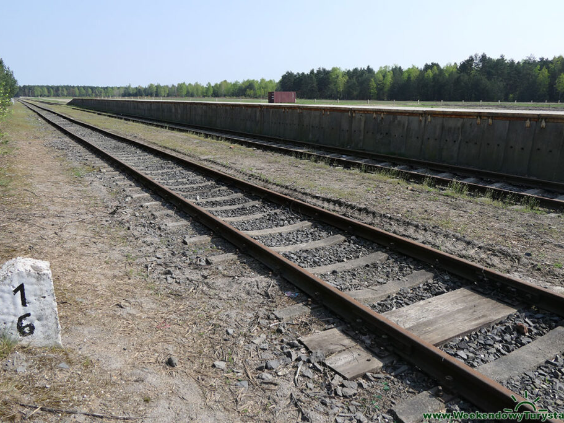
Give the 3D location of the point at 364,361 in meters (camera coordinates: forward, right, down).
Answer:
(3.41, 0.67, 1.21)

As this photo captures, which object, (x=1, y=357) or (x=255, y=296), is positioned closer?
(x=1, y=357)

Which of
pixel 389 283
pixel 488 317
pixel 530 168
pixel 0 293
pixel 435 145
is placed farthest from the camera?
pixel 435 145

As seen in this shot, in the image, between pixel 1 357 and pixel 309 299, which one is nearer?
pixel 1 357

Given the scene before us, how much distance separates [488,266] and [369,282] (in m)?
1.70

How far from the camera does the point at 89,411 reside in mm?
2709

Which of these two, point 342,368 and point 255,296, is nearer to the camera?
point 342,368

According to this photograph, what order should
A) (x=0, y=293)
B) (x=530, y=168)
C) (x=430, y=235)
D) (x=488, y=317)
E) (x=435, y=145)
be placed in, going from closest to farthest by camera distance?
(x=0, y=293) < (x=488, y=317) < (x=430, y=235) < (x=530, y=168) < (x=435, y=145)

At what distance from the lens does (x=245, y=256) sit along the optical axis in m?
5.63

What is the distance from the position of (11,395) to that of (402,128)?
45.9ft

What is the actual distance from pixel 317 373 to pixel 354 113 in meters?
14.8

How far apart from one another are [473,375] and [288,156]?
41.3ft

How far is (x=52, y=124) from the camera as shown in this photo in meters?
29.7

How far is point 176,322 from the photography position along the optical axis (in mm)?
4006

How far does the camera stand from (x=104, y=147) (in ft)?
55.0

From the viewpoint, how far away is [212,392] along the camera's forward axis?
10.0ft

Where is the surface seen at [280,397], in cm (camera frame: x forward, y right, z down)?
(304, -1, 136)

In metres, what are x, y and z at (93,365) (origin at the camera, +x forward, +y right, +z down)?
(3.24, -1.48, 1.21)

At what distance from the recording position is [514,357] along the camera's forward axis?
346 centimetres

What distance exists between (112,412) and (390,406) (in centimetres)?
189

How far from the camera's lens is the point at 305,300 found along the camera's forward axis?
4.42 metres

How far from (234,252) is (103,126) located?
87.9ft

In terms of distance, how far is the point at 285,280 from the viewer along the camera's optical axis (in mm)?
4875
